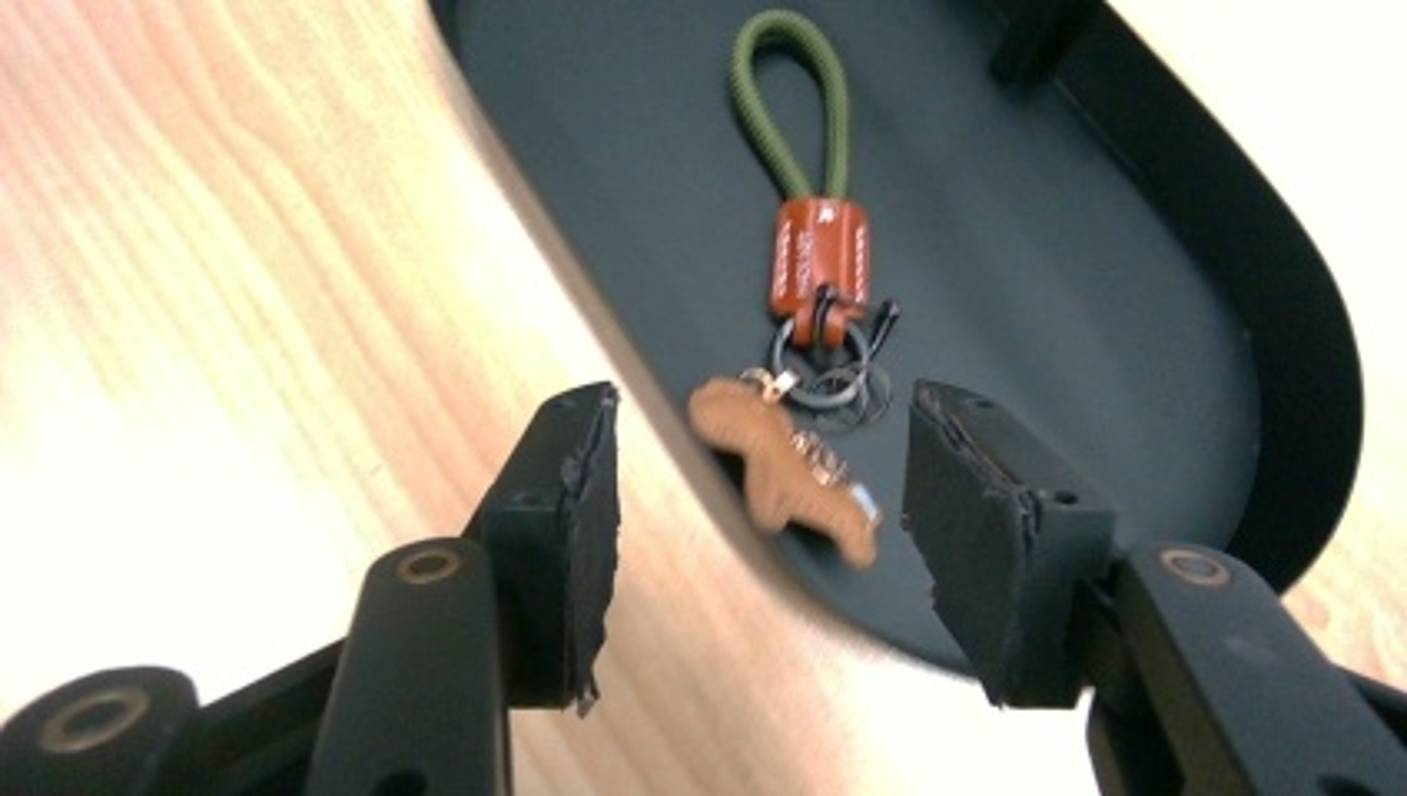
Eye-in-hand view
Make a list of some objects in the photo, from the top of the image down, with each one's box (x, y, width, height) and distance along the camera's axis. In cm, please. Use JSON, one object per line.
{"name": "black tray", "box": [435, 0, 926, 670], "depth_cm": 20.4}
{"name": "keychain with green loop", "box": [730, 10, 139, 338], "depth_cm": 19.7}

